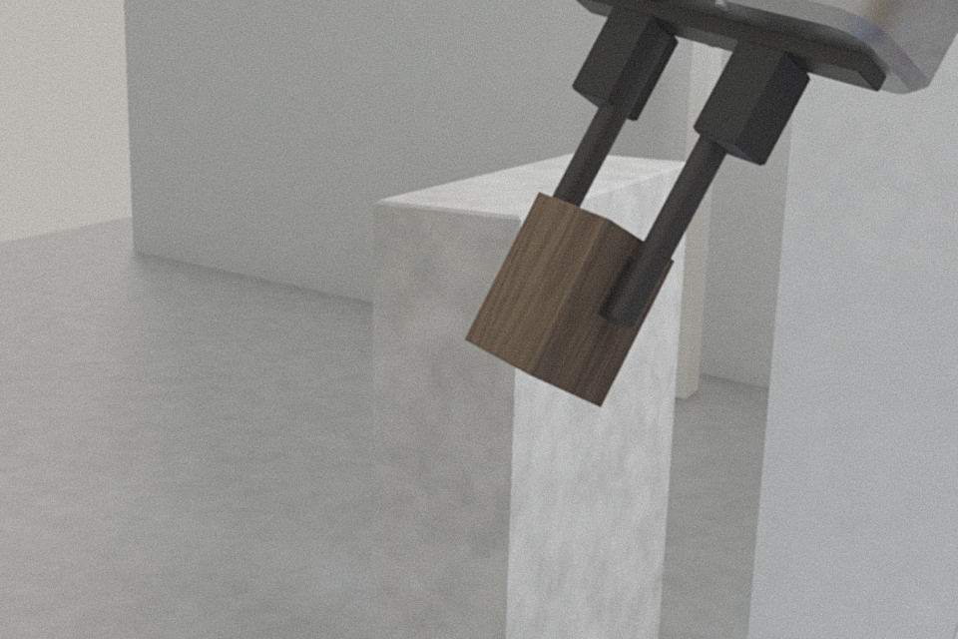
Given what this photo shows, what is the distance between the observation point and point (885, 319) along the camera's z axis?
1.914 metres

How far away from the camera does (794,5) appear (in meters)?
0.391

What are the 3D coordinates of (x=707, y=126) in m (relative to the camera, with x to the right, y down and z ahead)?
(0.074, -0.063, 0.419)

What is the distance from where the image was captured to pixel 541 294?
42.8 cm

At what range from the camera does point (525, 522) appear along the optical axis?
152.7 cm

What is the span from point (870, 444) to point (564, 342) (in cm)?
165.0

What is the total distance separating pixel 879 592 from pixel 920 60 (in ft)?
5.767

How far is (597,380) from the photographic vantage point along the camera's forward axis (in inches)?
17.44

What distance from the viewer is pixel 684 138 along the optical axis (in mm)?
3835

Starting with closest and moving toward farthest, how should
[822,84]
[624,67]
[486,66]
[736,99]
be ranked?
[736,99], [624,67], [822,84], [486,66]

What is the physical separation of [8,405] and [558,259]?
10.829ft

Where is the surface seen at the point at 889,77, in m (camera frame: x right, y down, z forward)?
(0.128, -0.076, 0.402)

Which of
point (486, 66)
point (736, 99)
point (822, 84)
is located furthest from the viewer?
point (486, 66)

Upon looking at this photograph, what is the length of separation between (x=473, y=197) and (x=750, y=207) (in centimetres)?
236.8

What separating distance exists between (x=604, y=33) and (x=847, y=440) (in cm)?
162.8

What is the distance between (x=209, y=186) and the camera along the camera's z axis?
5.153m

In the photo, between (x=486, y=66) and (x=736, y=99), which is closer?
(x=736, y=99)

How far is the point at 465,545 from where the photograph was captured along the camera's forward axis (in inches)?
59.84

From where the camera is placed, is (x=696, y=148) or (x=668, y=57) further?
(x=668, y=57)

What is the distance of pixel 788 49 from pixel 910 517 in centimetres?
169.0

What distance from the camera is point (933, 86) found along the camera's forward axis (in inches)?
71.51

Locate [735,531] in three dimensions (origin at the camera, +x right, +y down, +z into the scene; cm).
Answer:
(55.3, 45.6, 276.9)
